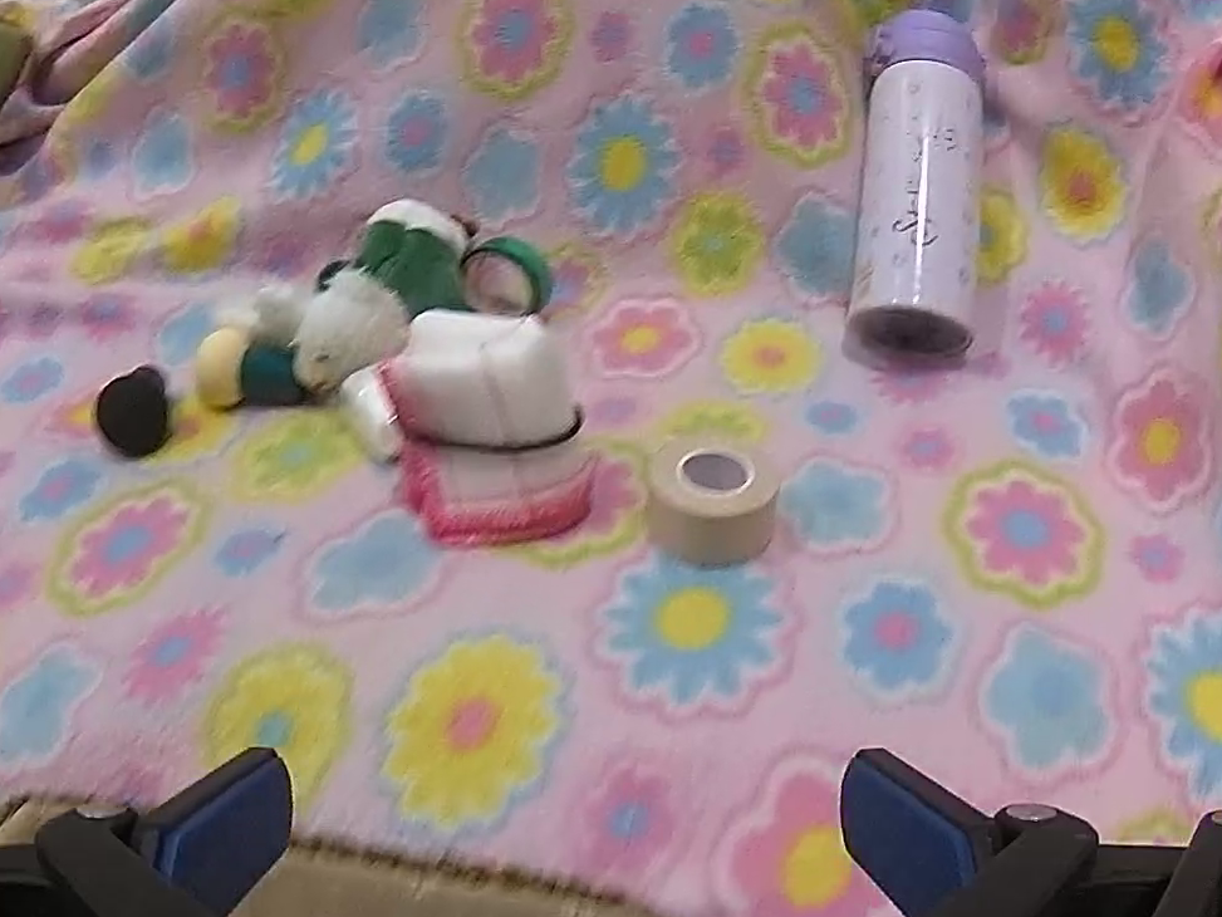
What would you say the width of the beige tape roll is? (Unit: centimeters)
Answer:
4.6 centimeters
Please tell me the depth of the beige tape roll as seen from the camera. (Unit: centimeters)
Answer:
32.9 centimeters
